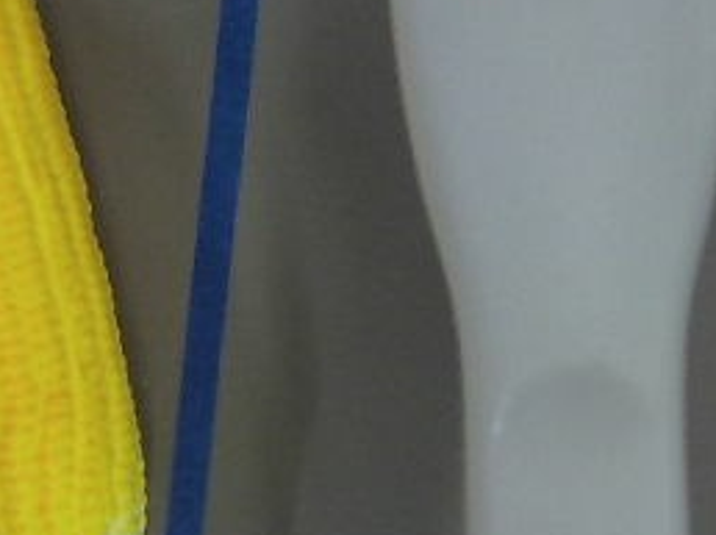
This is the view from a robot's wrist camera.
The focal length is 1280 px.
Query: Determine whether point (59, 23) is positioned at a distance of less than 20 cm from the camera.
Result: No.
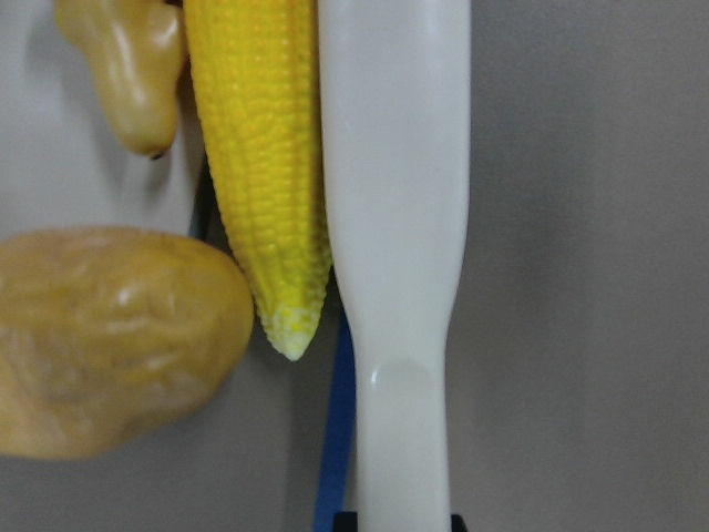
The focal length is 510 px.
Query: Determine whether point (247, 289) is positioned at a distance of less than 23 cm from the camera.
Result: Yes.
